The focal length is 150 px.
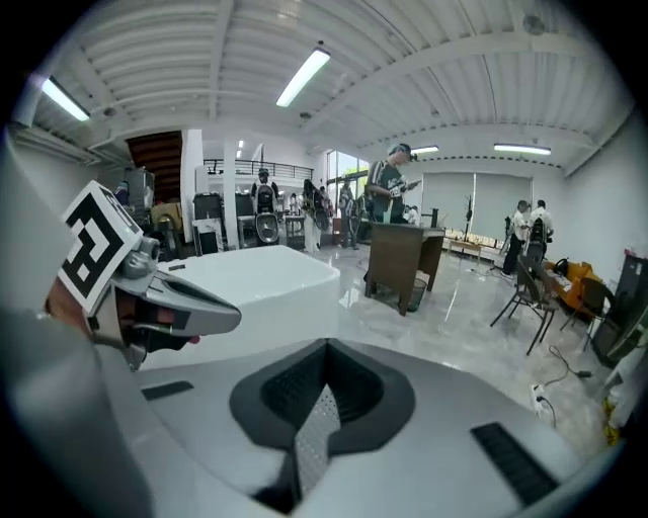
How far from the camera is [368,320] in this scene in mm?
1182

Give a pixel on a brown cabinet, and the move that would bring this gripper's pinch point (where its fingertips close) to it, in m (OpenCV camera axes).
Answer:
[400,258], offset (0.603, -0.088, 1.068)

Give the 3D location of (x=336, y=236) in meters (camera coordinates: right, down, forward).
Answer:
(0.259, -0.743, 4.213)

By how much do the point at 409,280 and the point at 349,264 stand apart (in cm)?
146.0

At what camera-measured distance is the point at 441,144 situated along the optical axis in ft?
8.125

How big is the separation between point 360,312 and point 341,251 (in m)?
2.271

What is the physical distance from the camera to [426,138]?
97.45 inches

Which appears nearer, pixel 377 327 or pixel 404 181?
pixel 377 327

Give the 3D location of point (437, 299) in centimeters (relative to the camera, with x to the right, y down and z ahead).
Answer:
(122.0, 41.1, 144.8)

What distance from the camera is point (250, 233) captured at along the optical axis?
3.116 metres

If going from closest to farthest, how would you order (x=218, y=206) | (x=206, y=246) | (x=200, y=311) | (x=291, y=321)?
(x=200, y=311) < (x=291, y=321) < (x=206, y=246) < (x=218, y=206)

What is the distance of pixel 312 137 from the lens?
2.984 meters

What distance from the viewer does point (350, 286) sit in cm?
176.3

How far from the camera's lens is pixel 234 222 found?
8.408 feet

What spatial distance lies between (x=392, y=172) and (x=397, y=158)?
18.6cm

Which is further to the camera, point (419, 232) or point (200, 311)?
point (419, 232)

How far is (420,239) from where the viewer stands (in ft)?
3.336

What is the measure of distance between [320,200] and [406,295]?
2.642 meters
